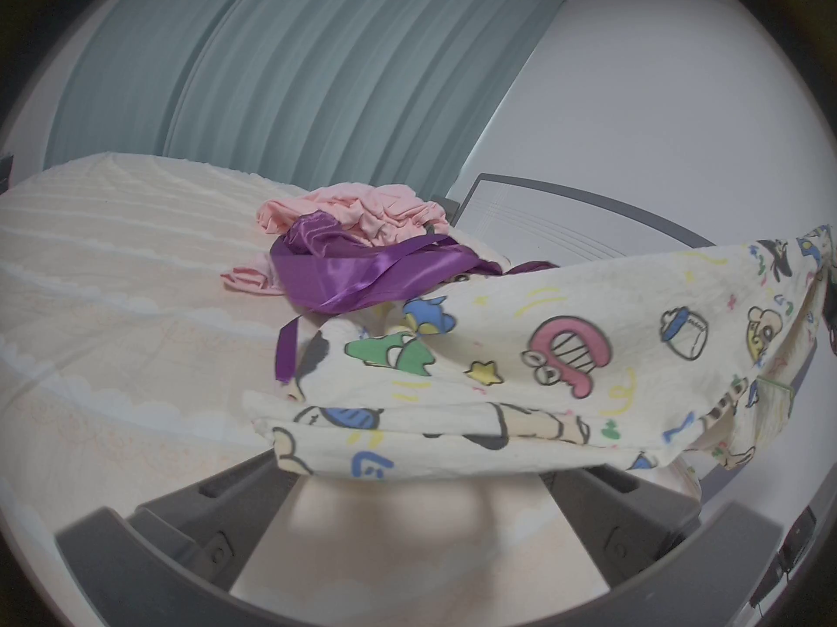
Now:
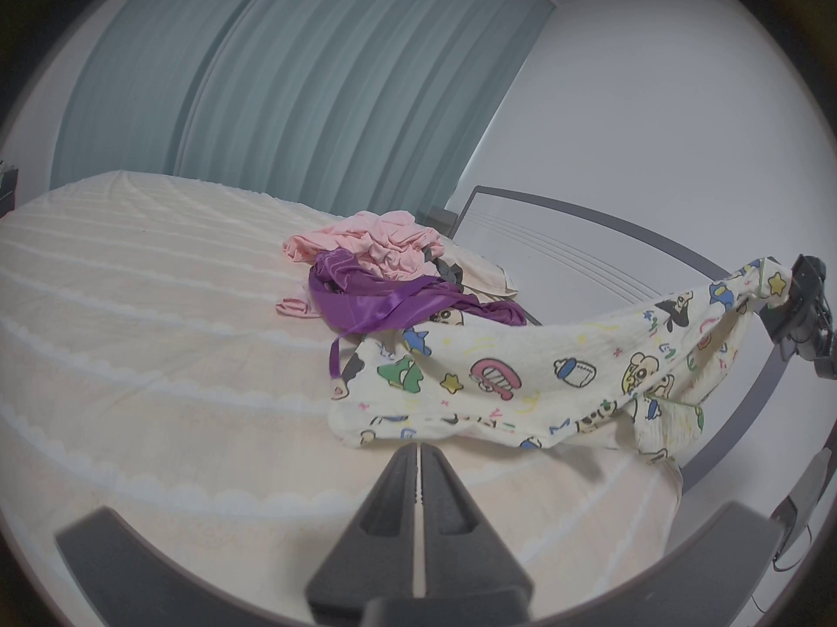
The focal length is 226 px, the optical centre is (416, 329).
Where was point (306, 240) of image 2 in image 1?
[282, 206]
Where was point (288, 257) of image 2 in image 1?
[260, 227]
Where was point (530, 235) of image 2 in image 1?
[539, 224]
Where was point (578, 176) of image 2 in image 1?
[590, 164]
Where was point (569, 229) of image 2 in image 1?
[582, 218]
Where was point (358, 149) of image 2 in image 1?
[356, 132]
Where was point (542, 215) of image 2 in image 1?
[552, 203]
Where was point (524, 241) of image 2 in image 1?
[532, 230]
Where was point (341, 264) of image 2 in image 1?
[320, 231]
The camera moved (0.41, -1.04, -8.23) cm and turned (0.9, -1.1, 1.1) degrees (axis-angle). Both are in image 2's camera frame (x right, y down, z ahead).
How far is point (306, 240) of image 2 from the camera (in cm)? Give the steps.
In image 1: (282, 206)
Lens distortion: too large to triangulate
Depth by eye ≈ 35.9 cm
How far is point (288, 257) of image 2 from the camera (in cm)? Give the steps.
In image 1: (260, 227)
Lens distortion: too large to triangulate
Depth by eye ≈ 37.2 cm
